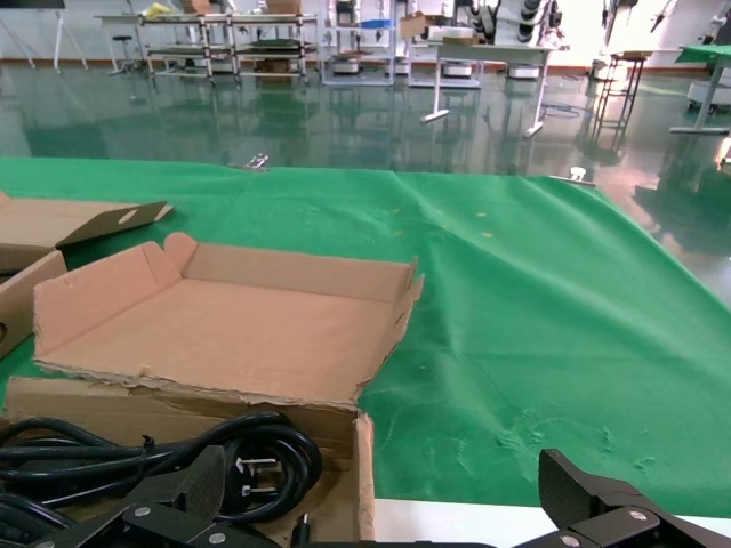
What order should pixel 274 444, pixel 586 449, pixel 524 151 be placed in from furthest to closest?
pixel 524 151, pixel 586 449, pixel 274 444

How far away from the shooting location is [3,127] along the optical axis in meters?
3.622

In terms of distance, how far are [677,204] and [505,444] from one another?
100.69 inches

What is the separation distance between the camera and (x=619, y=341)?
373 mm

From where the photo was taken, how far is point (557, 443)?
0.288 metres

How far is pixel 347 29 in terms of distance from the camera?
4.583 m

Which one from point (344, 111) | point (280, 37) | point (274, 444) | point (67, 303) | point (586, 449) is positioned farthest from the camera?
point (280, 37)

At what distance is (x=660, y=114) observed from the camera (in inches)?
142.90

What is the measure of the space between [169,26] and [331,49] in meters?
1.944

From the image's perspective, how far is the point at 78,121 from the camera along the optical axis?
3749mm

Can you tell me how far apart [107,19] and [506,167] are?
16.072 ft

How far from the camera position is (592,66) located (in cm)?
410.3

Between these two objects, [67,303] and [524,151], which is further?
[524,151]

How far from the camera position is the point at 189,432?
0.914 feet

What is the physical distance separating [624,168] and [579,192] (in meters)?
2.499

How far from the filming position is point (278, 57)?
4.864 m

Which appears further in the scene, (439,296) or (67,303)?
(439,296)

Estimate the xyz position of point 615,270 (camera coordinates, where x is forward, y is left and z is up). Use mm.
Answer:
(467, -260, 7)

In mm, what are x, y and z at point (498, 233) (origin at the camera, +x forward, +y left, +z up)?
(540, -158, 52)

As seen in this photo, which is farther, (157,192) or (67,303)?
(157,192)

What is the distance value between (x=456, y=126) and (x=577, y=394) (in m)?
3.391

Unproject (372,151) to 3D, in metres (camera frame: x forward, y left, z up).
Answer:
(3.036, -0.034, 0.848)

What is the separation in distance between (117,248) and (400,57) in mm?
4873
